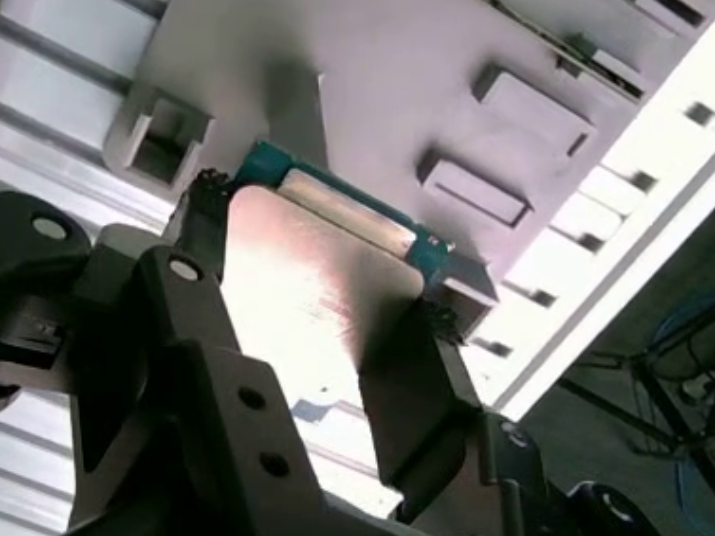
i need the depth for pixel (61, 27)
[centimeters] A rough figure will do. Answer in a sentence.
The range from the camera to pixel (61, 27) is 34 centimeters.

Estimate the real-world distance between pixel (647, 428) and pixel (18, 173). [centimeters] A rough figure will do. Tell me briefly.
Straight-line distance, pixel (647, 428) to pixel (18, 173): 108 centimeters.

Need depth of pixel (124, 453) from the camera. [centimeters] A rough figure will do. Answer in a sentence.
Looking through the camera, pixel (124, 453) is about 9 centimeters away.

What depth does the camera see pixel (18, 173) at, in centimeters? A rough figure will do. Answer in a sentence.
The range from the camera to pixel (18, 173) is 37 centimeters.

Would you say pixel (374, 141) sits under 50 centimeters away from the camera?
Yes.

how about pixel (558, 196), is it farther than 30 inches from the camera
No.

